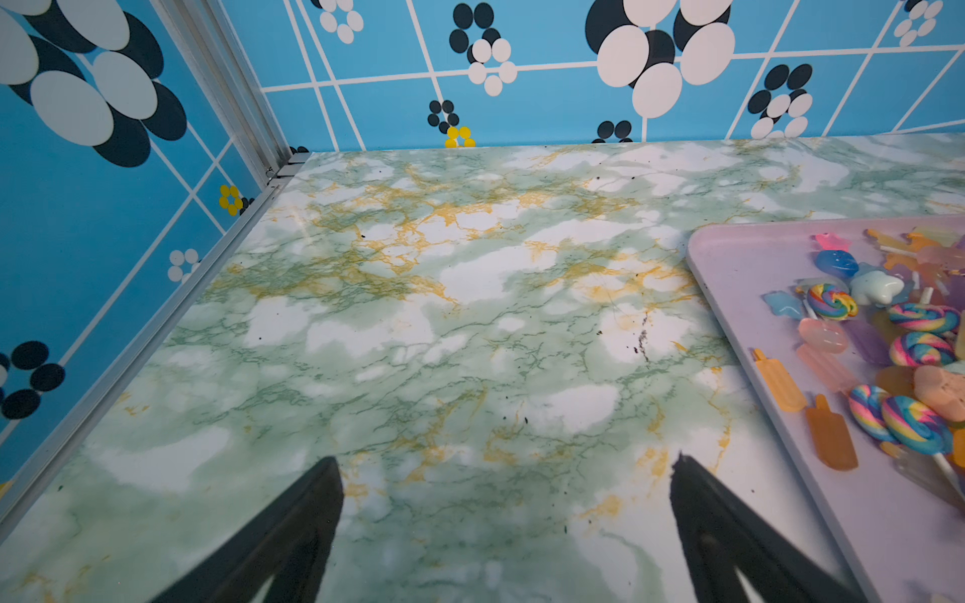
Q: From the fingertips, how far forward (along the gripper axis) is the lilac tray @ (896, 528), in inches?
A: 0.9 in
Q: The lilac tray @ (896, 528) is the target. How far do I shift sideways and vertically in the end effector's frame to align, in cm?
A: 17.4 cm to the right and 7.0 cm down
